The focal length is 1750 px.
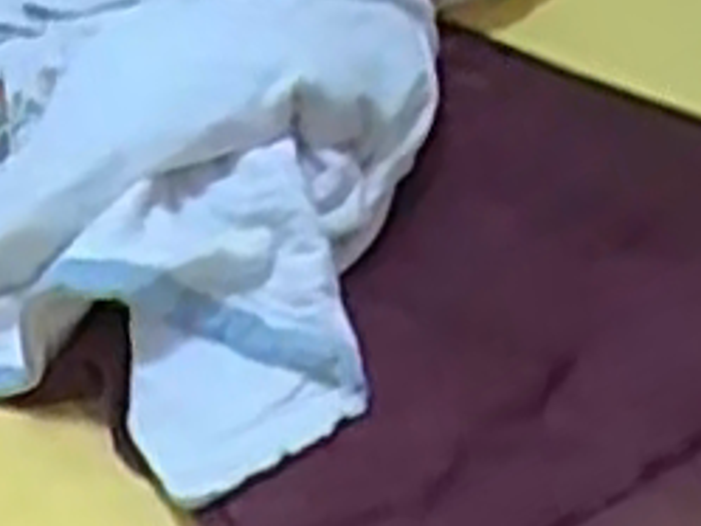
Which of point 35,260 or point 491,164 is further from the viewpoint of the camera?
point 491,164

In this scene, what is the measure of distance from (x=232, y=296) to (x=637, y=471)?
320mm

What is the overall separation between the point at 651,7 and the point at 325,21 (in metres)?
0.417

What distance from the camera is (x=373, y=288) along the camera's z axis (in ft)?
4.669

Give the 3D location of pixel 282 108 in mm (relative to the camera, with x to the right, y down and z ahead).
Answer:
(-52, -120, 1348)

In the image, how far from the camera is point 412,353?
4.385ft

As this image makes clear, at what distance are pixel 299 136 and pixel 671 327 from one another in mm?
312

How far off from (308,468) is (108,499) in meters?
0.147

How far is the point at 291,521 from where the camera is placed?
1216 millimetres

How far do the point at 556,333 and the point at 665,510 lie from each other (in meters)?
0.181

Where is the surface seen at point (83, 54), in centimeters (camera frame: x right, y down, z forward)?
(-23.3, -18.2, 150.8)

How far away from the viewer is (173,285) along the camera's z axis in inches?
50.84

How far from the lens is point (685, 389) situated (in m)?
1.270

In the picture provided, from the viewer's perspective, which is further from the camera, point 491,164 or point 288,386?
point 491,164

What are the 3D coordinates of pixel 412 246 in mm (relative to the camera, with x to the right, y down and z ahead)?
(51, -14, 1451)

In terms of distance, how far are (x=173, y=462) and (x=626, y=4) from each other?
0.762 meters

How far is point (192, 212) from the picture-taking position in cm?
133.1

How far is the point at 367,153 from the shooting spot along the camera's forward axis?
56.75 inches

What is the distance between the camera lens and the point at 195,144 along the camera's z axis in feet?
4.363

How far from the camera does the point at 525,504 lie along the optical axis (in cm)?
119.3

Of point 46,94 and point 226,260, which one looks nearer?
point 226,260
